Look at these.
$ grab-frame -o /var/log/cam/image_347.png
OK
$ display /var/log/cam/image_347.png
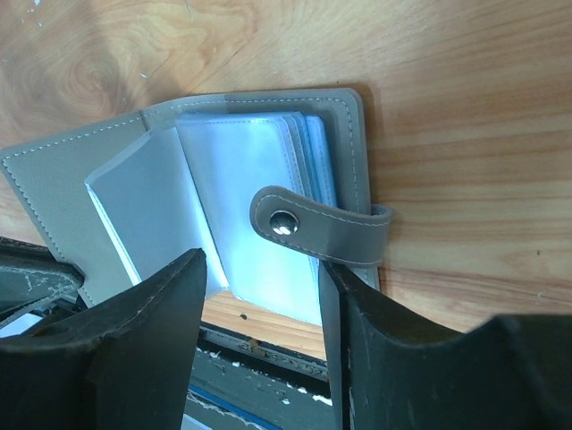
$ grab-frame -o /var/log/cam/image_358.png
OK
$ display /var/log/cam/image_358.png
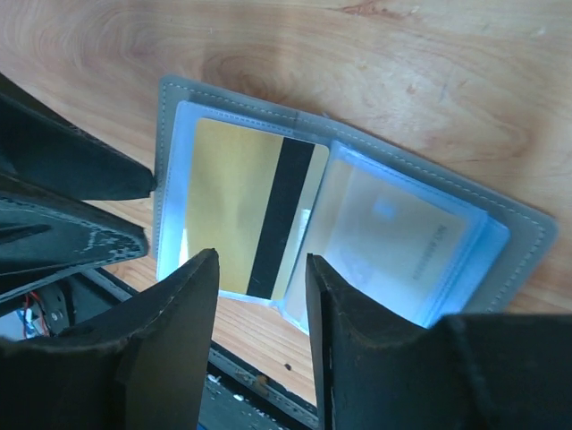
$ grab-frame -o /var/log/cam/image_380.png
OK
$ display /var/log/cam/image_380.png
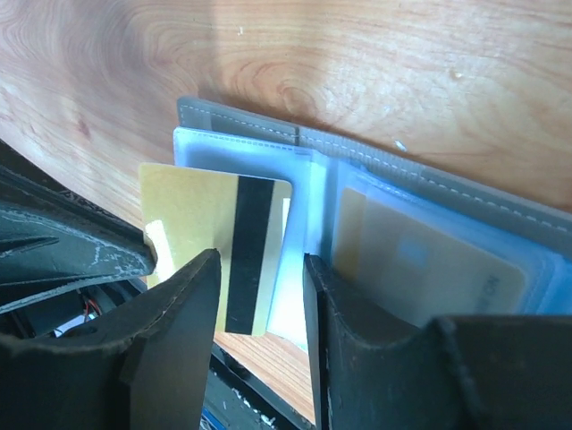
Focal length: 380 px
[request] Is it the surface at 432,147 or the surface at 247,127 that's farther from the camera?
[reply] The surface at 247,127.
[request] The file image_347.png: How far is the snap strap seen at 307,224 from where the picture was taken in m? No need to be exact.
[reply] 0.12 m.
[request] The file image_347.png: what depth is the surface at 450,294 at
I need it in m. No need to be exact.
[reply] 0.14 m.
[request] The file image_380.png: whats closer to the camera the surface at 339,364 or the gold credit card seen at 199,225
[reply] The surface at 339,364.
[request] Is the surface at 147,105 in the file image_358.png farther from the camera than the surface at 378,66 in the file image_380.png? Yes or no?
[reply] Yes.
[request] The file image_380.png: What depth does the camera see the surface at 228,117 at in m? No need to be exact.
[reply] 0.15 m.
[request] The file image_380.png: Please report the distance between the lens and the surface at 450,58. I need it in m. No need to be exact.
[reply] 0.09 m.
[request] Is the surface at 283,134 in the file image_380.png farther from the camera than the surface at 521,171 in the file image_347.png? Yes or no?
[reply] Yes.
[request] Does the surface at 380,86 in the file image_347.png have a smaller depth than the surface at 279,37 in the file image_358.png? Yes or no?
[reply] Yes.
